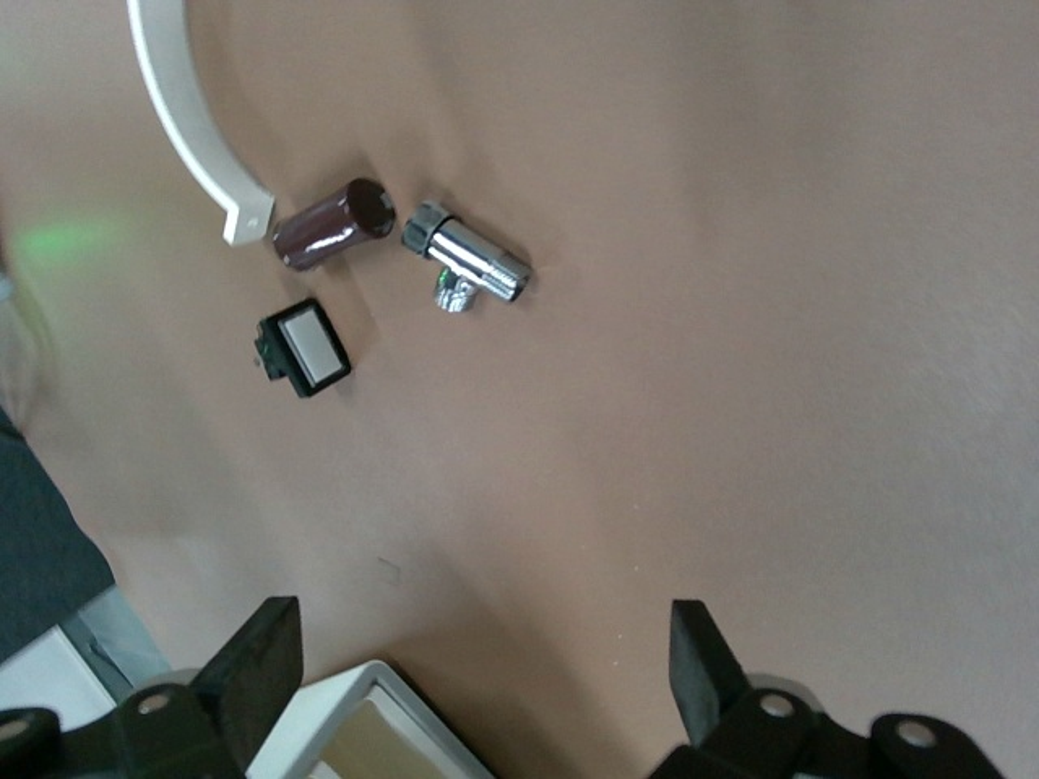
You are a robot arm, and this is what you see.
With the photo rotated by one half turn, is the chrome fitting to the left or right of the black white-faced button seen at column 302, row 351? Left
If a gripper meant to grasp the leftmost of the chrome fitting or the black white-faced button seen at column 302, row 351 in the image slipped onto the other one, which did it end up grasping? The chrome fitting
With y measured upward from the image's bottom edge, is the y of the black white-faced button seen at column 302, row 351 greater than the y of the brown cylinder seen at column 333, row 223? No
